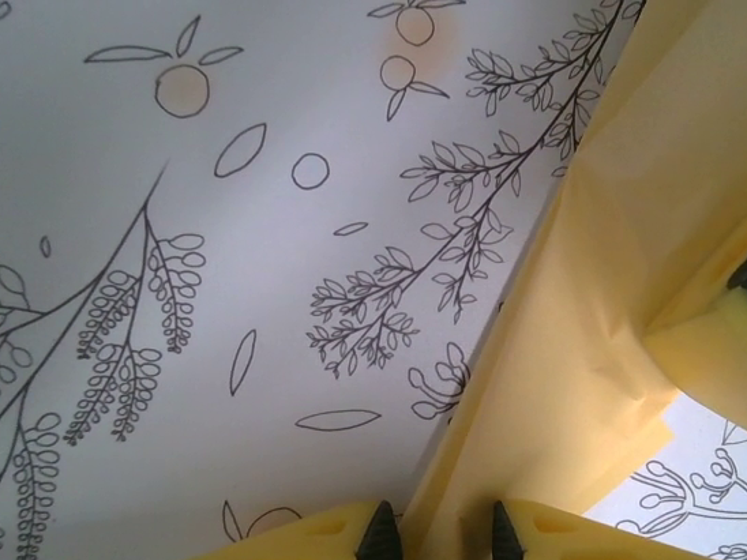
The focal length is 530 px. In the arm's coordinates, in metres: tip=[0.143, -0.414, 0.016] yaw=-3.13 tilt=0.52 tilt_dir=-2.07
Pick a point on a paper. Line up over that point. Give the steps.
Paper: at (222, 177)
Going straight down, the gripper lands at: (441, 522)
Offset right in the picture ≈ -0.035 m
Offset up in the picture ≈ 0.058 m
Picture right, in the arm's axes = (cos(yaw), sin(yaw)) = (cos(-3.13), sin(-3.13)) = (-1.000, -0.012)
Picture up, in the arm's axes = (-sin(yaw), cos(yaw)) = (0.012, -1.000)
Move = offset right · picture right + offset up · picture up = -0.035 · (-1.000, -0.012) + 0.058 · (0.012, -1.000) = (0.036, -0.058) m
Target = tip + move = (0.143, -0.414) + (0.036, -0.058) = (0.179, -0.472) m
Length of the move = √(0.036² + (-0.058)²) = 0.068 m
Lined up already (within 0.02 m)? 0.068 ≥ 0.02, so no
